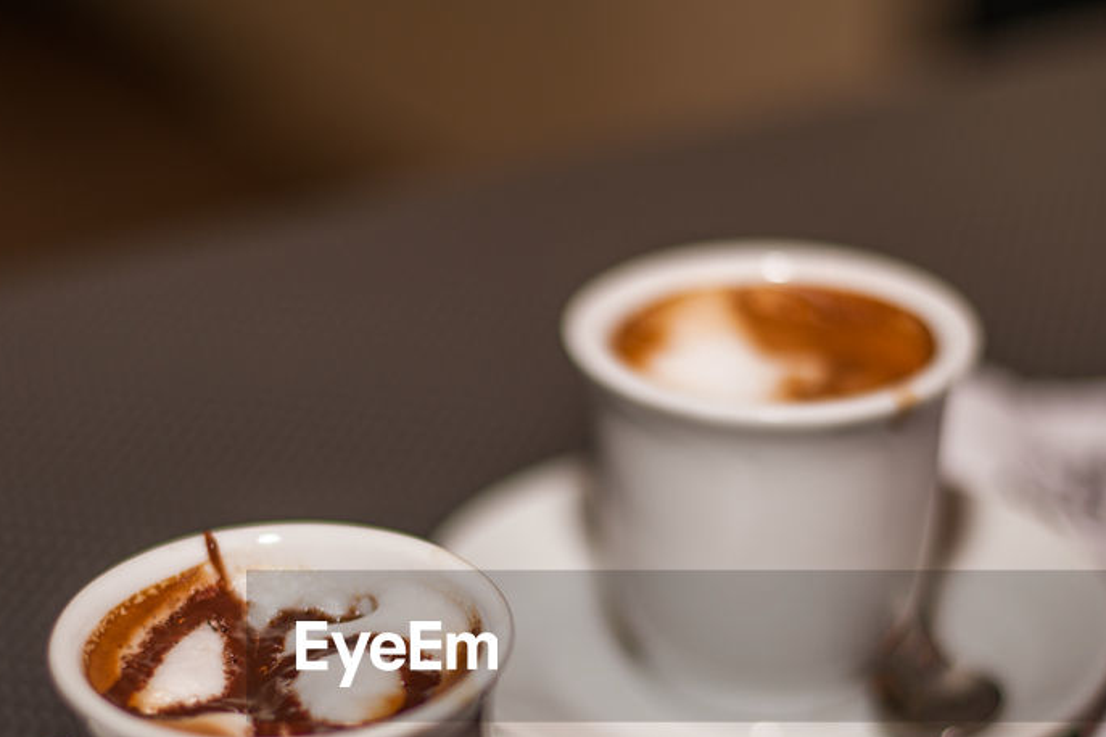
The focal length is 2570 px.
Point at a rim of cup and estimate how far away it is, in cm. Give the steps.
Position in the image: (248, 555)
Opposite edges: (47, 658), (509, 613)
Size in the image = √((509 − 47)² + (658 − 613)²) = 464 px
Physical size ≈ 6.5 cm
Distance = focal length × physical size / size in the image = 2570 × 6.5 / 464 = 36.0 cm
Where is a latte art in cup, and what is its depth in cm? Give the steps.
Position in the image: (282, 647)
Opposite edges: (84, 657), (496, 644)
Size in the image = √((496 − 84)² + (657 − 644)²) = 412 px
Physical size ≈ 5.8 cm
Distance = focal length × physical size / size in the image = 2570 × 5.8 / 412 = 36.2 cm
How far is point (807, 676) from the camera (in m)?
0.465
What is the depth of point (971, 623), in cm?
48.1
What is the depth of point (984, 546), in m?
0.497
